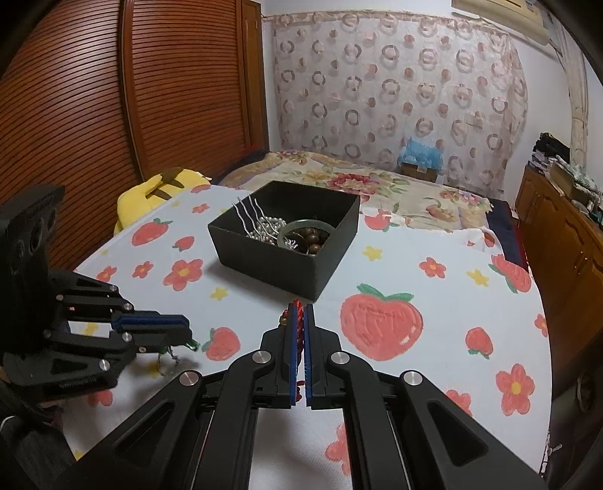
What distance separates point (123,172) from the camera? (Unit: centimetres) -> About 69.9 centimetres.
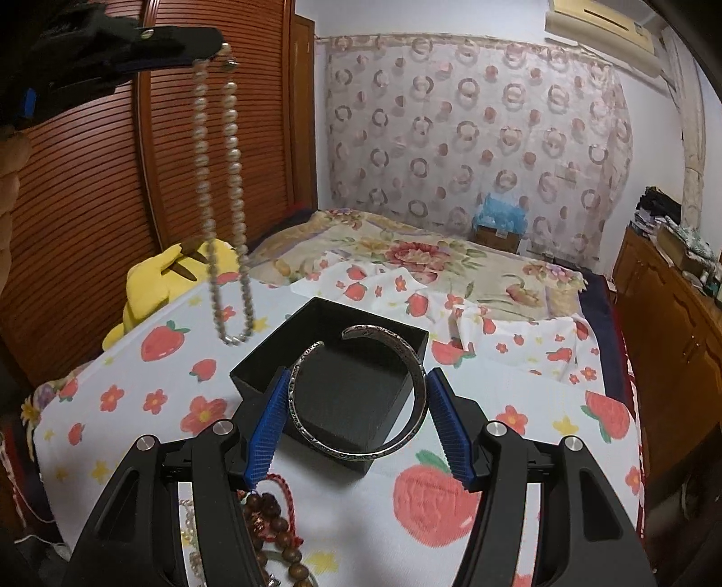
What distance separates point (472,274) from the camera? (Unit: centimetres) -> About 102.9 centimetres.
